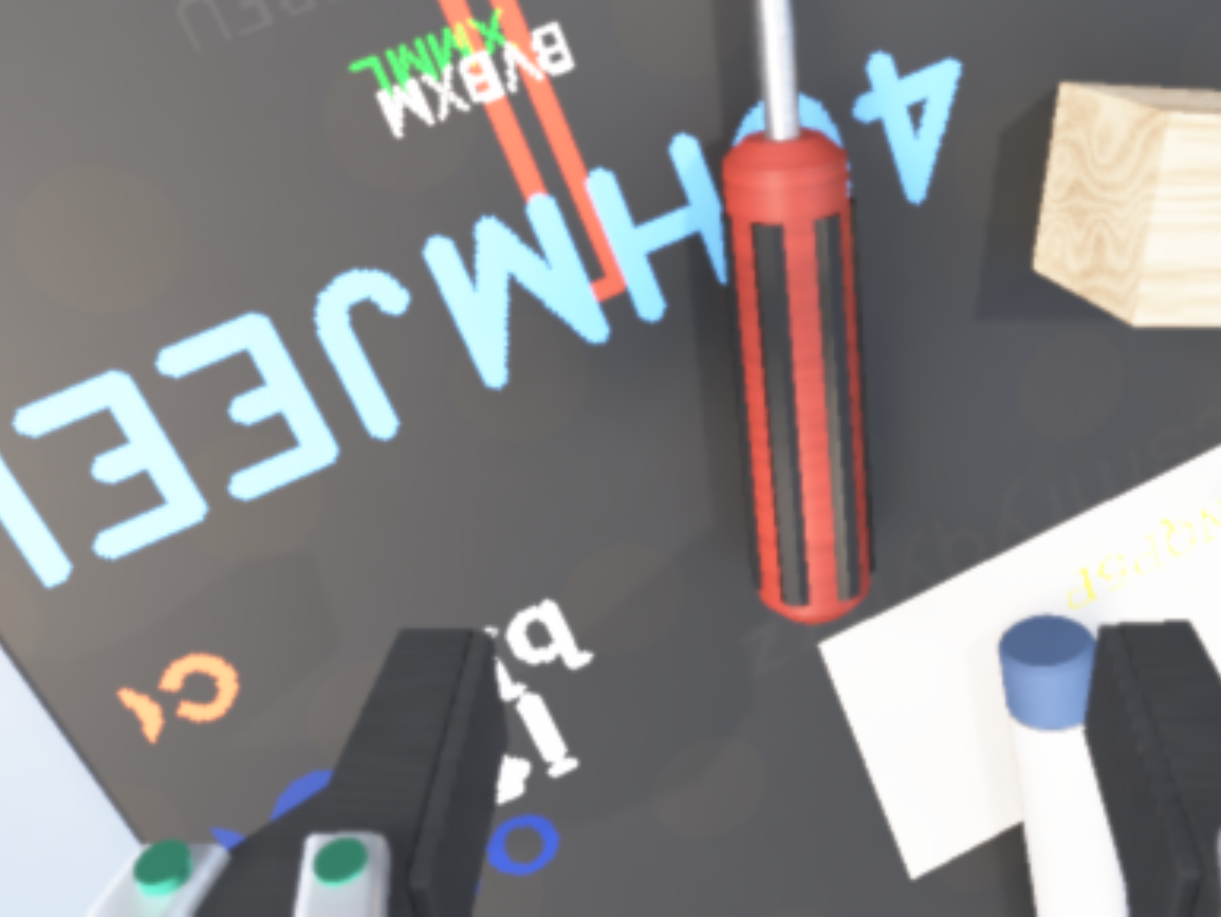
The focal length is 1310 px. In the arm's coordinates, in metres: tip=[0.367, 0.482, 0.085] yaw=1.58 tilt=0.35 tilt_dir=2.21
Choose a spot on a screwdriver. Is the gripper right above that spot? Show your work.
Screwdriver: pixel (794, 315)
Where the gripper would land: (673, 461)
Offset right in the image ≈ 0.013 m
Offset up in the image ≈ 0.028 m
Image right, in the arm's axes = (cos(yaw), sin(yaw)) = (cos(1.58), sin(1.58)) = (-0.009, 1.000)
Image up, in the arm's axes = (-sin(yaw), cos(yaw)) = (-1.000, -0.009)
Move = offset right × image right + offset up × image up = 0.013 × (-0.009, 1.000) + 0.028 × (-1.000, -0.009) = (-0.028, 0.013) m
Goal = tip + move = (0.367, 0.482) + (-0.028, 0.013) = (0.339, 0.495) m
Length of the move = √((-0.028)² + 0.013²) = 0.031 m
Lined up (within 0.02 m)? 0.031 ≥ 0.02, so no
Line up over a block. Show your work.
Block: pixel (1187, 204)
Where the gripper would land: (673, 461)
Offset right in the image ≈ 0.065 m
Offset up in the image ≈ 0.041 m
Image right, in the arm's axes = (cos(yaw), sin(yaw)) = (cos(1.58), sin(1.58)) = (-0.009, 1.000)
Image up, in the arm's axes = (-sin(yaw), cos(yaw)) = (-1.000, -0.009)
Move = offset right × image right + offset up × image up = 0.065 × (-0.009, 1.000) + 0.041 × (-1.000, -0.009) = (-0.042, 0.065) m
Goal = tip + move = (0.367, 0.482) + (-0.042, 0.065) = (0.325, 0.547) m
Length of the move = √((-0.042)² + 0.065²) = 0.077 m
Lined up before the move (within 0.02 m)? 0.077 ≥ 0.02, so no
